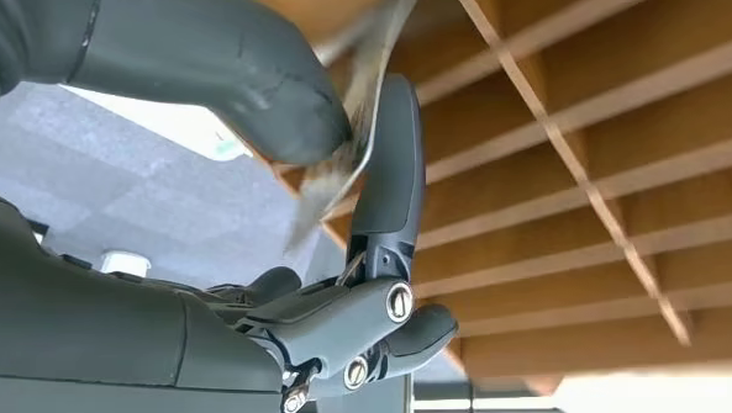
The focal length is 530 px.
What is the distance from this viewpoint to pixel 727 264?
176mm

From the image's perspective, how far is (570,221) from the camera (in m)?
0.193

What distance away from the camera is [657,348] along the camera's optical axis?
20.3cm

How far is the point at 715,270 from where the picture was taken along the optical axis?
178mm

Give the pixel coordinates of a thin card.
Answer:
(352, 131)

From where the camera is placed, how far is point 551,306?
0.207m

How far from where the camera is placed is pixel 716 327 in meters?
0.194

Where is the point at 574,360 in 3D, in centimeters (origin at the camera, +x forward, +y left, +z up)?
(22.1, -8.4, -6.2)

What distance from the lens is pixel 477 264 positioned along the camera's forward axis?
209 mm

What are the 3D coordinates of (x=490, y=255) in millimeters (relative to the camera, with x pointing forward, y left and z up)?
(207, -47, -19)

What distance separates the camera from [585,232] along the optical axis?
187 millimetres
